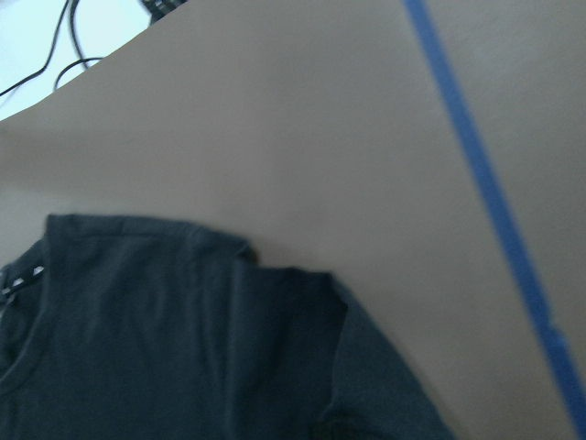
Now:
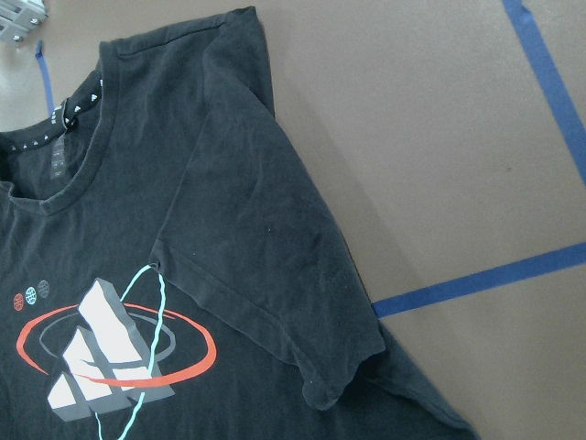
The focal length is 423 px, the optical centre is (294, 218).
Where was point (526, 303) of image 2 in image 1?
out of view
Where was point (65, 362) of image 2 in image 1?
out of view
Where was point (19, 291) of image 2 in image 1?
out of view
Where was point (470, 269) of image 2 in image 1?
out of view
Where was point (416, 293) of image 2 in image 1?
out of view
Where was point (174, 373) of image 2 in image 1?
out of view
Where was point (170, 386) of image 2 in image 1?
out of view
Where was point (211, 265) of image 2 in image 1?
out of view
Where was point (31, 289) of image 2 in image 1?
out of view
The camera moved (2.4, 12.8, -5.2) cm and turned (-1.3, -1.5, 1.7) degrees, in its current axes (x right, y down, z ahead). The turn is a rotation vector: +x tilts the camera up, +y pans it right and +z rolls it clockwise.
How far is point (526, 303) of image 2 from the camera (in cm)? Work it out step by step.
In image 1: out of view, so can't triangulate
Depth ≈ 22.0 cm
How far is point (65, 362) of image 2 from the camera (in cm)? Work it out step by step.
In image 1: out of view, so can't triangulate
Depth ≈ 39.5 cm
